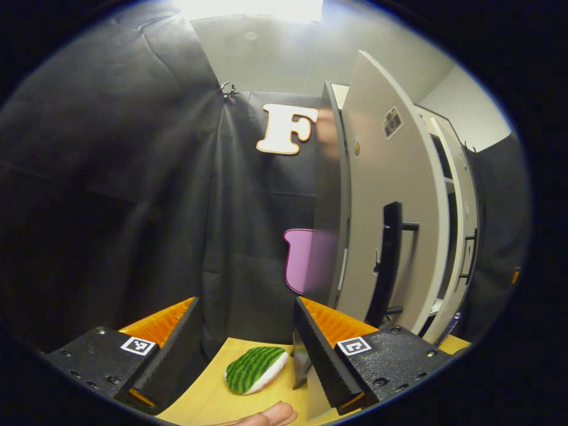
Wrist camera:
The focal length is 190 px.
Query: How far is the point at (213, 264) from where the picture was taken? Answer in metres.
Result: 0.615 m.
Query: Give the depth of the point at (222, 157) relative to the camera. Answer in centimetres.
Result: 70.2 cm.
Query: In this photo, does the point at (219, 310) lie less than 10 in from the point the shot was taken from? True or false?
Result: False.
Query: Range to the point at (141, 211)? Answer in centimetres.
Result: 33.1 cm.
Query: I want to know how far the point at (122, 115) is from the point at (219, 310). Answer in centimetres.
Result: 76.3 cm.
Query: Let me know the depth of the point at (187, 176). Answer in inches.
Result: 20.4 in.
